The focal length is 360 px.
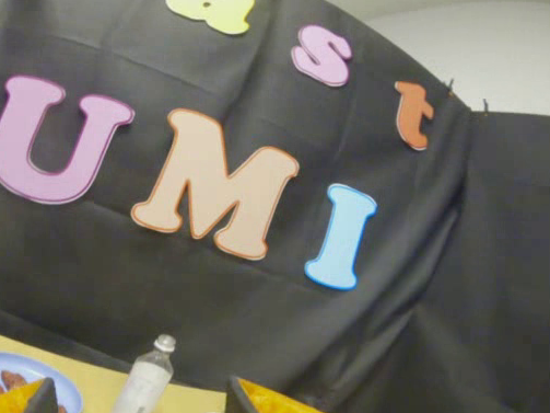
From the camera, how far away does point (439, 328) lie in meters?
0.98

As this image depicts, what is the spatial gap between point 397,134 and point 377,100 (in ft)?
0.44

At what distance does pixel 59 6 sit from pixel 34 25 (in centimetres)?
9.7

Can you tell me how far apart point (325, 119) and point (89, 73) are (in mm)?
619

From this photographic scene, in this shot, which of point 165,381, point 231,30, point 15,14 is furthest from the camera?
point 231,30

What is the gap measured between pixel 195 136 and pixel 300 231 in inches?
14.36

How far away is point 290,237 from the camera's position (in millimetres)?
884

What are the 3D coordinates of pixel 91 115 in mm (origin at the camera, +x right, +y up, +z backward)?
(-387, 243, -696)

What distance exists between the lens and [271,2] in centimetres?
95.4

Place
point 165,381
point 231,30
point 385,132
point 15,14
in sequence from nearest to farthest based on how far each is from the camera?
point 165,381, point 15,14, point 231,30, point 385,132

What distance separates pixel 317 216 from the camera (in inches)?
36.47

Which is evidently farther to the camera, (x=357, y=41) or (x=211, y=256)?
(x=357, y=41)

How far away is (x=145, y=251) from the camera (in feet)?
2.40

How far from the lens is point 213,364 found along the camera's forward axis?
30.39 inches

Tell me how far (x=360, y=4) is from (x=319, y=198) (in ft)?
6.75

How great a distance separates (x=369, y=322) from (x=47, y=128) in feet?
3.30

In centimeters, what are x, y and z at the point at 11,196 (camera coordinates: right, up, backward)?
(-54.3, 3.8, -60.5)

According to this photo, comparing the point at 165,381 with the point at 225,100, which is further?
the point at 225,100

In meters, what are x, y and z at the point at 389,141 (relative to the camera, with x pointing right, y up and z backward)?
(0.372, 0.231, -1.074)

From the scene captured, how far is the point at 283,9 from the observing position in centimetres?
96.4

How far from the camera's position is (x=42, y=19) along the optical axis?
0.65 meters

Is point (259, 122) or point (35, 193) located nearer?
point (35, 193)

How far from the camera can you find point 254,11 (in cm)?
92.1
